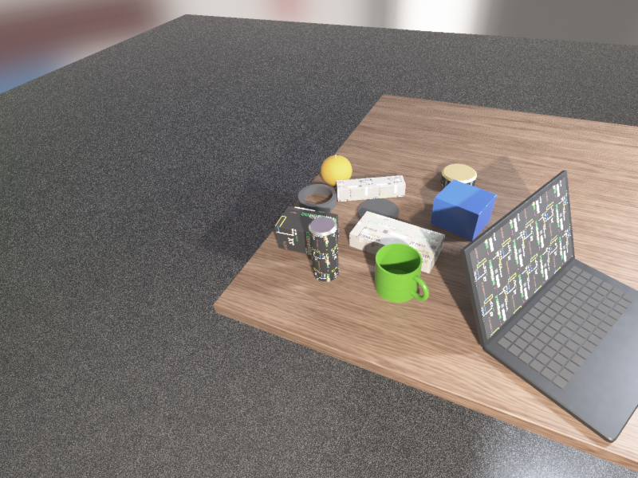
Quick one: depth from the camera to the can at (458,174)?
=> Approximately 1025 mm
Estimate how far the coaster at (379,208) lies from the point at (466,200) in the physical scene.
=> Approximately 204 mm
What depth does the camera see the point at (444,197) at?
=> Approximately 894 mm
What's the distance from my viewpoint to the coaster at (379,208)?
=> Approximately 995 mm
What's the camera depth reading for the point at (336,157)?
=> Approximately 1044 mm
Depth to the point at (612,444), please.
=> Approximately 579 mm
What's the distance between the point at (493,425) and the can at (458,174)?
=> Approximately 961 mm
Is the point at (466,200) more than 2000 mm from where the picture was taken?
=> No
